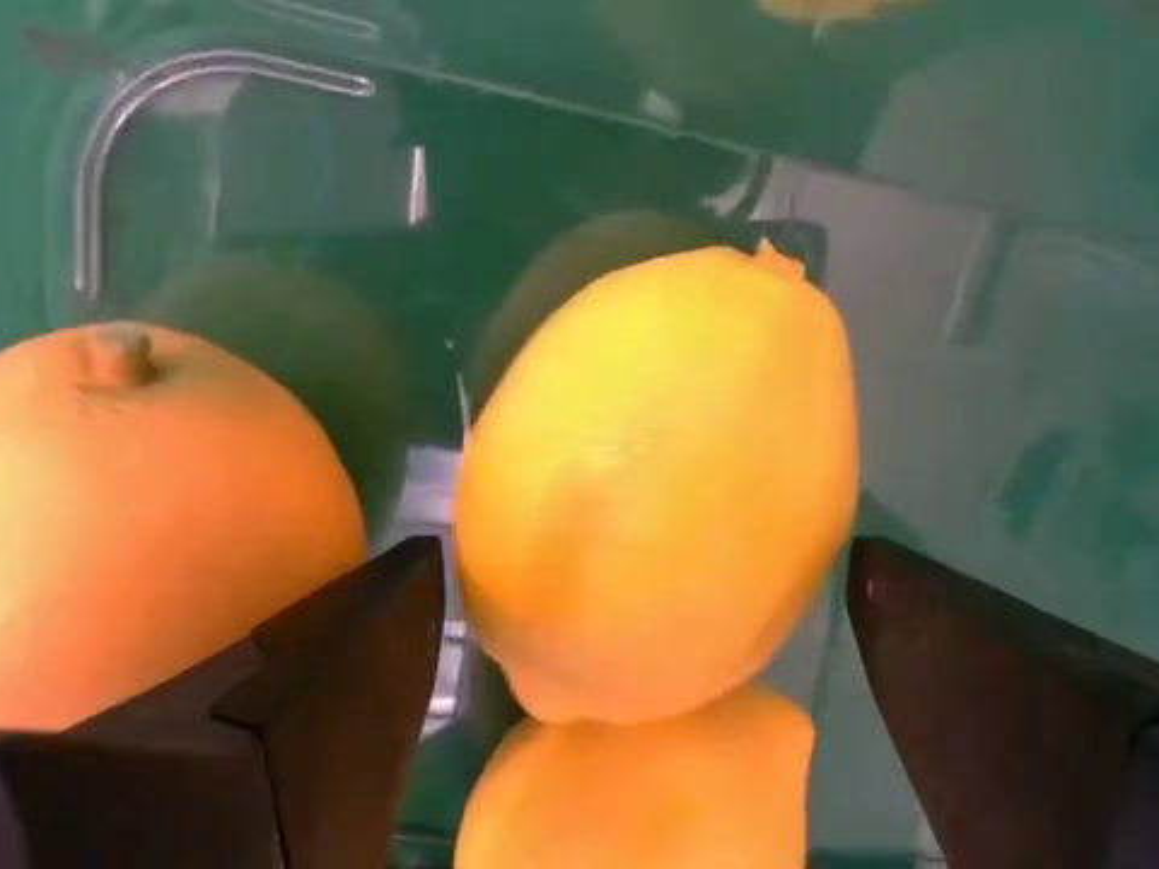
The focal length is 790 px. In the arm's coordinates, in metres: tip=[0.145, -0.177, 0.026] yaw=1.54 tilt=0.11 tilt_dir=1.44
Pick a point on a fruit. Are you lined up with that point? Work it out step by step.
Fruit: pixel (109, 510)
Spot straight below the gripper: (656, 577)
Offset right in the picture ≈ -0.062 m
Offset up in the picture ≈ 0.022 m
Picture right, in the arm's axes = (cos(yaw), sin(yaw)) = (cos(1.54), sin(1.54)) = (0.031, 1.000)
Picture up, in the arm's axes = (-sin(yaw), cos(yaw)) = (-1.000, 0.031)
Move = offset right × picture right + offset up × picture up = -0.062 × (0.031, 1.000) + 0.022 × (-1.000, 0.031) = (-0.024, -0.061) m
New position = tip + move = (0.145, -0.177) + (-0.024, -0.061) = (0.121, -0.238) m
Length of the move = √((-0.024)² + (-0.061)²) = 0.066 m
Lined up (within 0.02 m)? 0.066 ≥ 0.02, so no
